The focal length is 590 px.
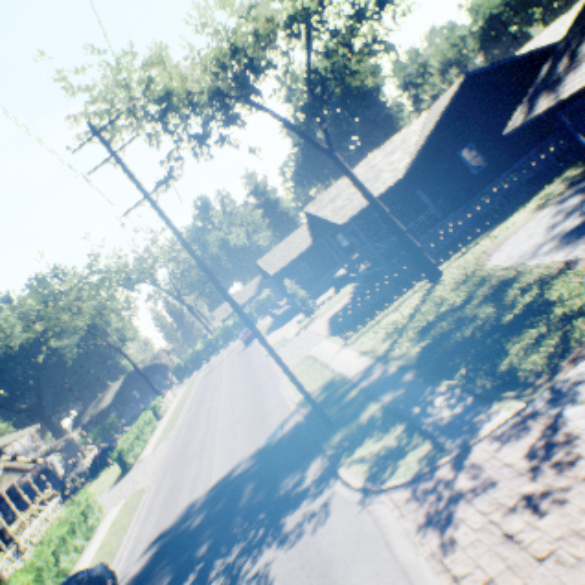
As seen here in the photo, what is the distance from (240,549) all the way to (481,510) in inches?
288

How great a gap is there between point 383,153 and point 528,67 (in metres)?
9.01

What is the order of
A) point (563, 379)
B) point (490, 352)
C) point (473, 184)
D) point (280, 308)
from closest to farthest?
point (563, 379)
point (490, 352)
point (473, 184)
point (280, 308)

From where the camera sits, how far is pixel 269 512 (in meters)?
15.7

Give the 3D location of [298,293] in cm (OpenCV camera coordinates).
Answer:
(22, 1, 4650)

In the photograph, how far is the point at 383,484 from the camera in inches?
489

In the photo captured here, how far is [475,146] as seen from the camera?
34.5 meters

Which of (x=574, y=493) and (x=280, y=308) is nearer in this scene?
(x=574, y=493)

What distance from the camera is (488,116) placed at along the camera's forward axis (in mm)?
34614

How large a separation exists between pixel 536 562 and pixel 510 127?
1791 cm

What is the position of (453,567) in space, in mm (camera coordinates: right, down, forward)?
(2193, 3866, 8820)

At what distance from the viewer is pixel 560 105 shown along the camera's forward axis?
21.4 m

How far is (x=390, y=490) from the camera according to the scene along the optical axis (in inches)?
480

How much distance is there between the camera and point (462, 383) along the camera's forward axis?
14584 mm

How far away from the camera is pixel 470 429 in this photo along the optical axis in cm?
1209

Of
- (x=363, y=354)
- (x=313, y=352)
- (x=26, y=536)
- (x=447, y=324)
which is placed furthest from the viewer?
(x=26, y=536)

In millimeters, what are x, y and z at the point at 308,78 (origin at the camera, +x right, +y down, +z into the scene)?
(553, -9631, 26423)

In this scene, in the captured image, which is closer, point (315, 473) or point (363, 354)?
point (315, 473)

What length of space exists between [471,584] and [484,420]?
13.9 ft

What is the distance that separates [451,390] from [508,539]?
606 centimetres

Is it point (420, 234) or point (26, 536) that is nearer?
point (420, 234)

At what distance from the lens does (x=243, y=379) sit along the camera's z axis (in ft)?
139

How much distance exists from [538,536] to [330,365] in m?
18.1
